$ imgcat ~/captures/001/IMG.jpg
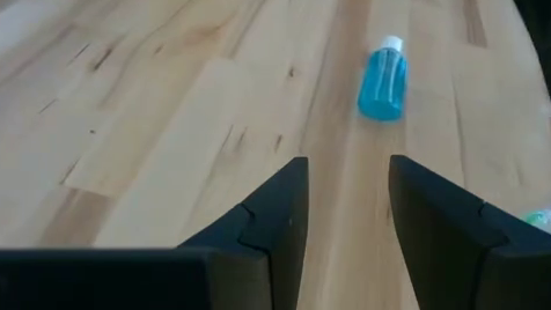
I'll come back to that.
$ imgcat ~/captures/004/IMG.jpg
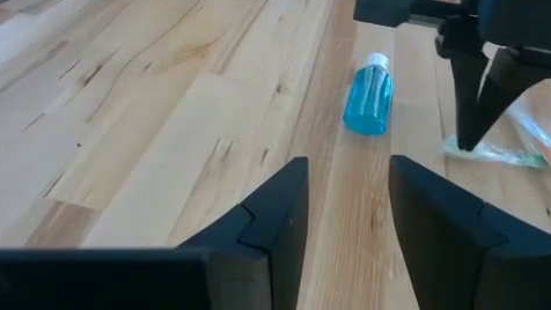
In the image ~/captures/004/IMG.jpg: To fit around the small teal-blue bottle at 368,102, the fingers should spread 0.038m.
